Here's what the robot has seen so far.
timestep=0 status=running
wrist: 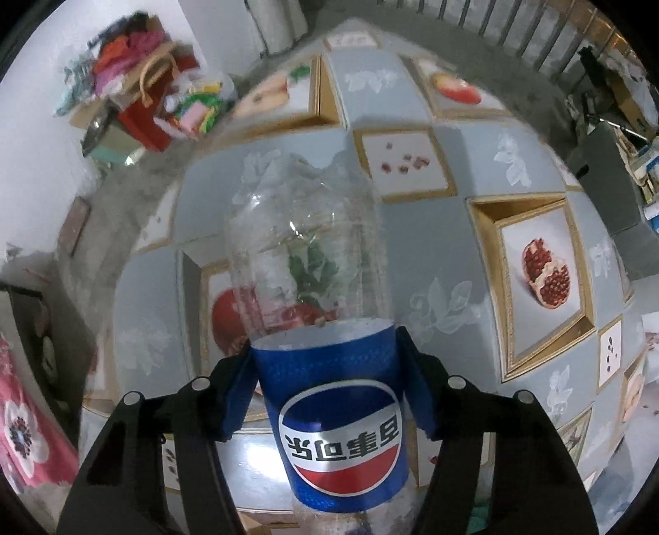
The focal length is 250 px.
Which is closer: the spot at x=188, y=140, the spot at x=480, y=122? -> Weighing the spot at x=188, y=140 against the spot at x=480, y=122 for camera distance, the nearer is the spot at x=480, y=122.
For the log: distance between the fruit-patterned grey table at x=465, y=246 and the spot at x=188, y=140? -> The actual distance between the fruit-patterned grey table at x=465, y=246 and the spot at x=188, y=140 is close to 96.1 cm.
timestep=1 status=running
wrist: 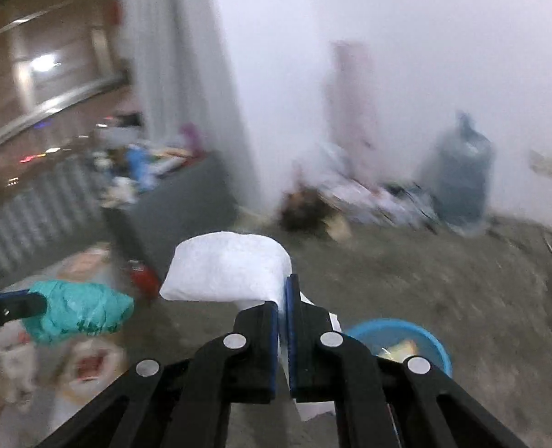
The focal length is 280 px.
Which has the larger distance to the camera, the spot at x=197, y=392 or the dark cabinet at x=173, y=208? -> For the spot at x=197, y=392 versus the dark cabinet at x=173, y=208, the deeper object is the dark cabinet at x=173, y=208.
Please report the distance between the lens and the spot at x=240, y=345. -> The z-distance from the camera to the spot at x=240, y=345 is 7.6 cm.
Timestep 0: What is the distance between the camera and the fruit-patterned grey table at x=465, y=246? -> From the lens, the fruit-patterned grey table at x=465, y=246 is about 16.0 cm away.
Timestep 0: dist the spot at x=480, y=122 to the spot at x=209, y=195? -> The spot at x=480, y=122 and the spot at x=209, y=195 sit about 25.5 cm from each other.
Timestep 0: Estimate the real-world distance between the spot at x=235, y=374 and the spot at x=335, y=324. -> Between the spot at x=235, y=374 and the spot at x=335, y=324, the distance is 4.4 cm.
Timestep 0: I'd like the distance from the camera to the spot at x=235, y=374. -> Seen from the camera, the spot at x=235, y=374 lies at a depth of 8.8 cm.
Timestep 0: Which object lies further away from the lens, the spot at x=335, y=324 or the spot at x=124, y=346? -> Of the spot at x=335, y=324 and the spot at x=124, y=346, the one sitting further away is the spot at x=124, y=346.
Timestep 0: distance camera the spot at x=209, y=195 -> Seen from the camera, the spot at x=209, y=195 lies at a depth of 17.6 cm.
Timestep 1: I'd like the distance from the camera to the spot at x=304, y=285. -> Looking through the camera, the spot at x=304, y=285 is about 100.2 cm away.
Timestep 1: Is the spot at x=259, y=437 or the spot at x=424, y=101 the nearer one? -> Looking at the spot at x=259, y=437 and the spot at x=424, y=101, what sits nearer the lens is the spot at x=259, y=437.
